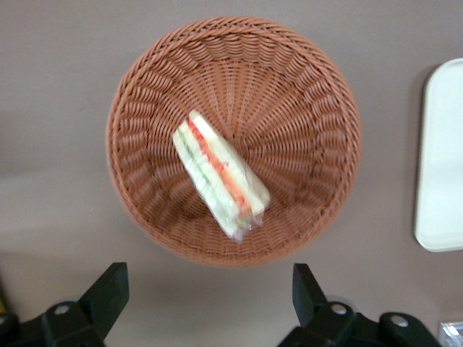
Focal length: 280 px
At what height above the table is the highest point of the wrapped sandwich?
13 cm.
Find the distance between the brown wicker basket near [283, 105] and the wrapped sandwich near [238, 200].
15 cm.
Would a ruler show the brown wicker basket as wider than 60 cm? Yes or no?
No.
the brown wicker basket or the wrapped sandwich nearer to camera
The wrapped sandwich.
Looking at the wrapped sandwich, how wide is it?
6 cm.
